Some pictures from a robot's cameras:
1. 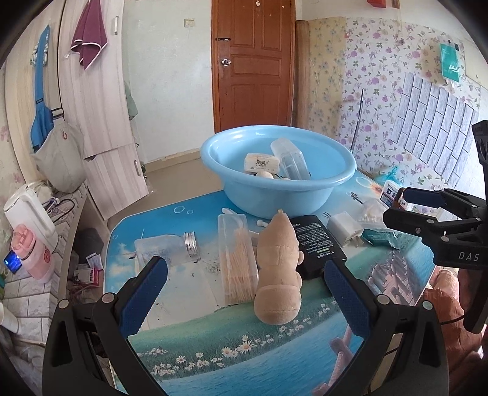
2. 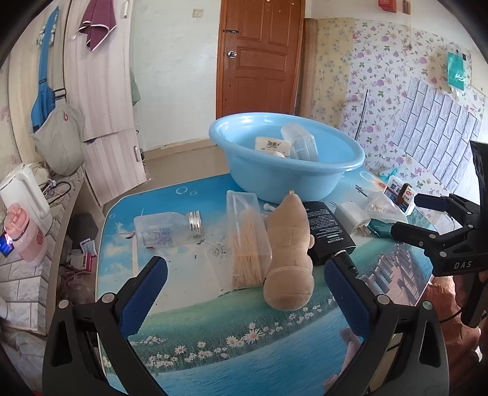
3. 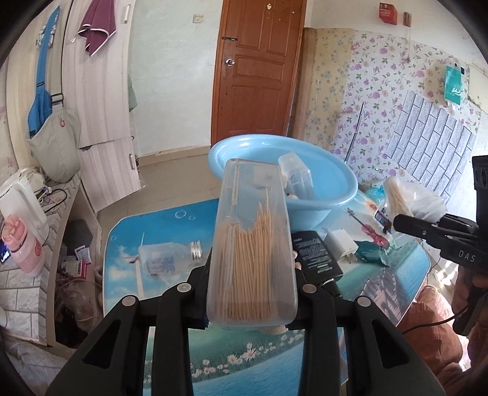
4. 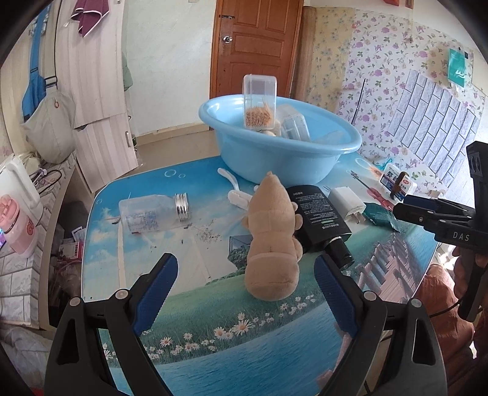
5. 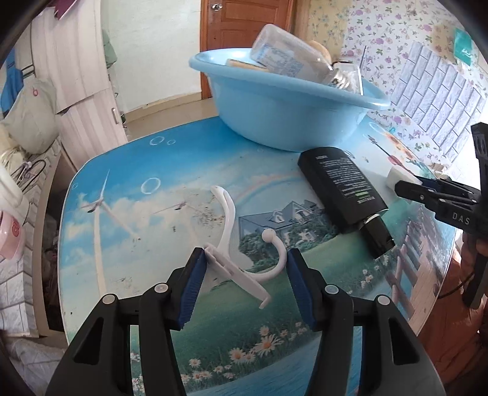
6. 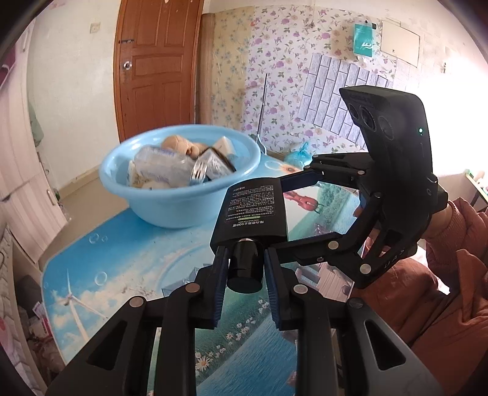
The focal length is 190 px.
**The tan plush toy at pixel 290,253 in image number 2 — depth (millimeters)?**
157

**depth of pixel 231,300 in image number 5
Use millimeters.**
109

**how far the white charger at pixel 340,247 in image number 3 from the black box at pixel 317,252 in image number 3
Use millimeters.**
43

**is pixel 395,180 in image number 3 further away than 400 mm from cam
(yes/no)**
No.

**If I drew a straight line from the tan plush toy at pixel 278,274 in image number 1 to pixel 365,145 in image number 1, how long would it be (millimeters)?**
1589

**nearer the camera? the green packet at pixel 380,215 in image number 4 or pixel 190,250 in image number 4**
pixel 190,250 in image number 4

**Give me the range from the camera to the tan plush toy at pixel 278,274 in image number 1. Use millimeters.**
162

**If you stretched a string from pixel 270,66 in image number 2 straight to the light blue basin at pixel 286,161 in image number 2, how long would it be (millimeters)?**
1768

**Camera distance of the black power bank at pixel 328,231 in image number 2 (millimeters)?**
206

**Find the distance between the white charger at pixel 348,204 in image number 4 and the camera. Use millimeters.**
216

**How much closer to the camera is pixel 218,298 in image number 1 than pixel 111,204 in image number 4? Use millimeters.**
33

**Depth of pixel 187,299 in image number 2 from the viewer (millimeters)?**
159

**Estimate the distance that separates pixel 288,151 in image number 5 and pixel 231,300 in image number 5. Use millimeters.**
166

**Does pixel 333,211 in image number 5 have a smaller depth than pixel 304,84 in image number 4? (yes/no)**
Yes.

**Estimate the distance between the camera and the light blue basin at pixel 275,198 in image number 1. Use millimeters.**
229

